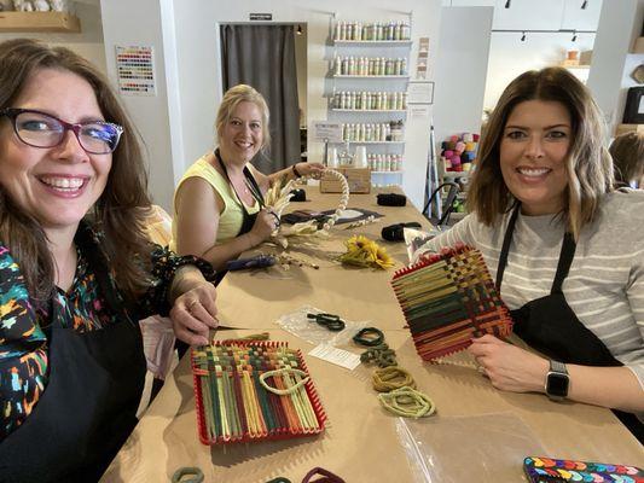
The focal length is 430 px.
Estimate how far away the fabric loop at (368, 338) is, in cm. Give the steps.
Edge pixels: (352, 337), (384, 337)
Actual size ≈ 8.9 cm
Apparent size = 384 - 352 = 32 px
Distance from the camera = focal length * actual size / apparent size = 430 * 8.9 / 32 = 119.6 cm
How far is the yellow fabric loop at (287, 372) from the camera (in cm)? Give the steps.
Edge pixels: (262, 386), (309, 376)
Actual size ≈ 10.4 cm
Apparent size = sqrt((309 - 262)^2 + (386 - 376)^2) = 48 px
Distance from the camera = focal length * actual size / apparent size = 430 * 10.4 / 48 = 93.2 cm
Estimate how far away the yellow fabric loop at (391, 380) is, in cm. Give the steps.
Edge pixels: (372, 383), (412, 376)
Actual size ≈ 9.4 cm
Apparent size = sqrt((412 - 372)^2 + (383 - 376)^2) = 41 px
Distance from the camera = focal length * actual size / apparent size = 430 * 9.4 / 41 = 98.6 cm
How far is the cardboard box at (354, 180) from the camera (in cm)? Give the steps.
Edge pixels: (320, 180), (371, 180)
Actual size ≈ 38.1 cm
Apparent size = 371 - 320 = 51 px
Distance from the camera = focal length * actual size / apparent size = 430 * 38.1 / 51 = 321.2 cm
